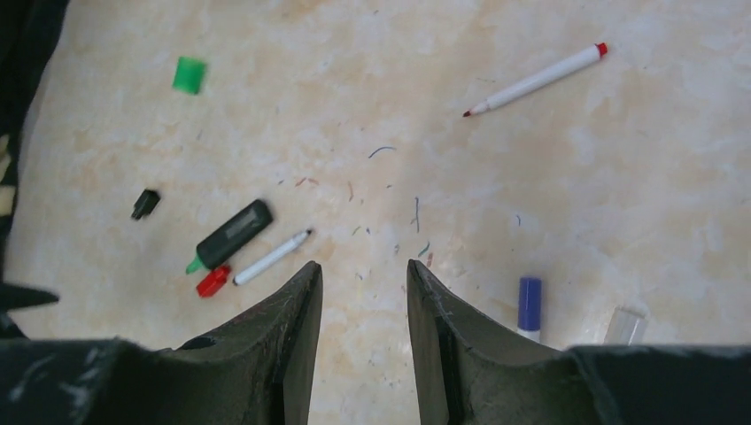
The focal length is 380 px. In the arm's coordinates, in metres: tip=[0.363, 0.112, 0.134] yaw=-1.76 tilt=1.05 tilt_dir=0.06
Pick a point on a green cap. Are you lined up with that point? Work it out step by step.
Green cap: pixel (191, 66)
Spot straight below the gripper: (438, 267)
Error right in the image ≈ -0.223 m
Error up in the image ≈ 0.183 m
Image right, in the arm's axes = (cos(yaw), sin(yaw)) = (cos(-1.76), sin(-1.76)) = (-0.188, -0.982)
Image up, in the arm's axes = (-sin(yaw), cos(yaw)) = (0.982, -0.188)
Move = error right × image right + error up × image up = -0.223 × (-0.188, -0.982) + 0.183 × (0.982, -0.188) = (0.222, 0.185) m
Goal = tip + move = (0.363, 0.112) + (0.222, 0.185) = (0.585, 0.297) m
Length of the move = √(0.222² + 0.185²) = 0.289 m
Lined up (within 0.02 m)? 0.289 ≥ 0.02, so no
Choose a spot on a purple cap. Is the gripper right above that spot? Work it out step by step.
Purple cap: pixel (530, 283)
Spot straight below the gripper: (438, 267)
Error right in the image ≈ 0.058 m
Error up in the image ≈ -0.008 m
Image right, in the arm's axes = (cos(yaw), sin(yaw)) = (cos(-1.76), sin(-1.76)) = (-0.188, -0.982)
Image up, in the arm's axes = (-sin(yaw), cos(yaw)) = (0.982, -0.188)
Move = error right × image right + error up × image up = 0.058 × (-0.188, -0.982) + (-0.008) × (0.982, -0.188) = (-0.019, -0.055) m
Goal = tip + move = (0.363, 0.112) + (-0.019, -0.055) = (0.344, 0.057) m
Length of the move = √((-0.019)² + (-0.055)²) = 0.058 m
Lined up (within 0.02 m)? 0.058 ≥ 0.02, so no
